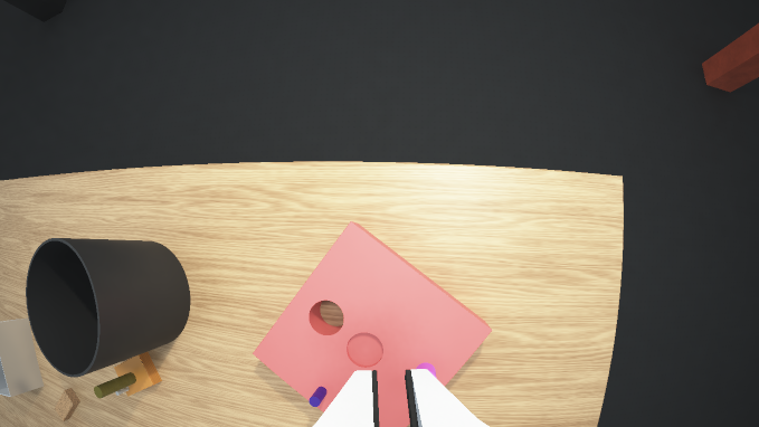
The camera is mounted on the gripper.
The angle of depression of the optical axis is 82 degrees.
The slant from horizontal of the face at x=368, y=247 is 0 degrees.
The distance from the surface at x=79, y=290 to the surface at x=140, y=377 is 13.6 cm.
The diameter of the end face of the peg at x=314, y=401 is 1.1 cm.
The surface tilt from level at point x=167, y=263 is 89 degrees.
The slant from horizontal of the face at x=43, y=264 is 90 degrees.
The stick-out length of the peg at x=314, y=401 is 2.6 cm.
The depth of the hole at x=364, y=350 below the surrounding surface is 0.6 cm.
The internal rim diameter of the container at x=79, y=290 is 13.3 cm.
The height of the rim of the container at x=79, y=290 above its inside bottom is 14.2 cm.
